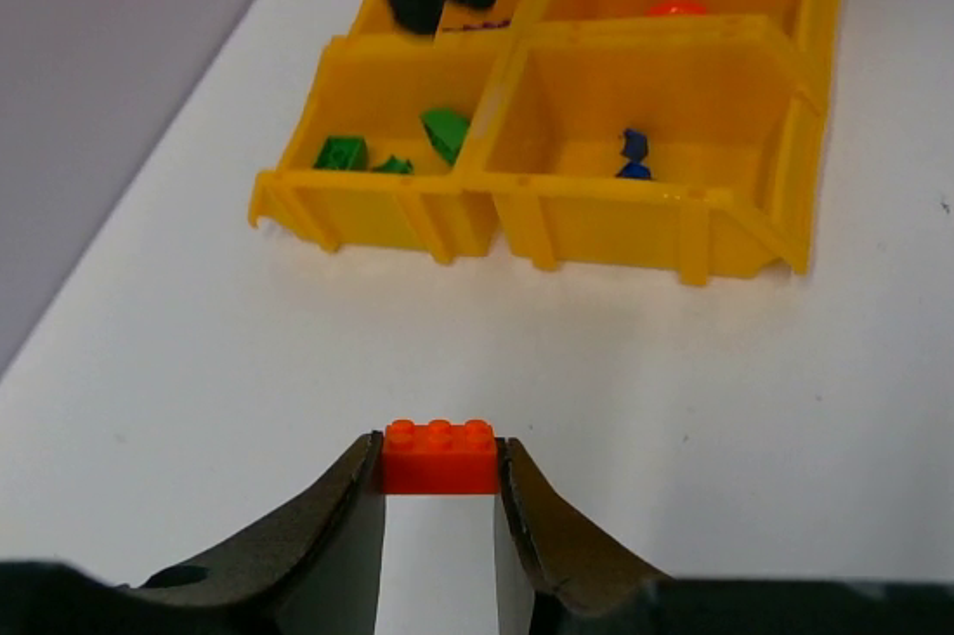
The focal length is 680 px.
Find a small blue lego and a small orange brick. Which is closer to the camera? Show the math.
Small blue lego: at (633, 137), depth: about 43.6 cm
Small orange brick: at (437, 458), depth: about 13.9 cm
Depths: 13.9 < 43.6
Closer: small orange brick
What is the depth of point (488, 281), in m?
0.432
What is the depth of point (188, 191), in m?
0.561
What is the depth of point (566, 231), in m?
0.390
